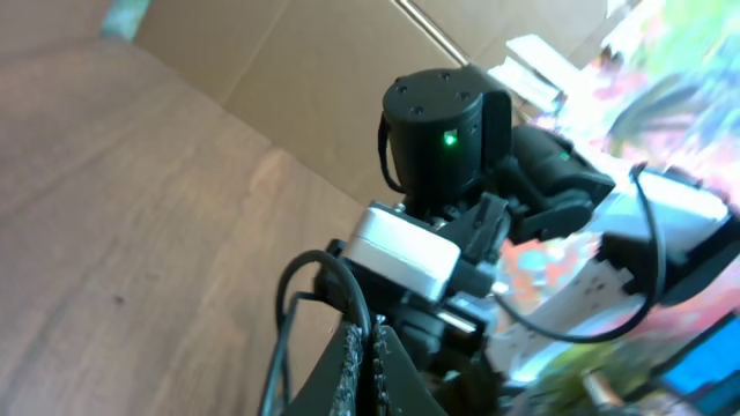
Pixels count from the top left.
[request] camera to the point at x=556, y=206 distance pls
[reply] 243 mm
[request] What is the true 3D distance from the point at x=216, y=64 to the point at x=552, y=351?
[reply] 837 mm
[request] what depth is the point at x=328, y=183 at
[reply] 973 mm
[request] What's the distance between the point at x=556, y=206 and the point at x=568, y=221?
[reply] 20 mm
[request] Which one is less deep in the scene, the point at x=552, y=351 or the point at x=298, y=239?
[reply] the point at x=552, y=351
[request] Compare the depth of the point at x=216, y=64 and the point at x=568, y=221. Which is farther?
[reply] the point at x=216, y=64
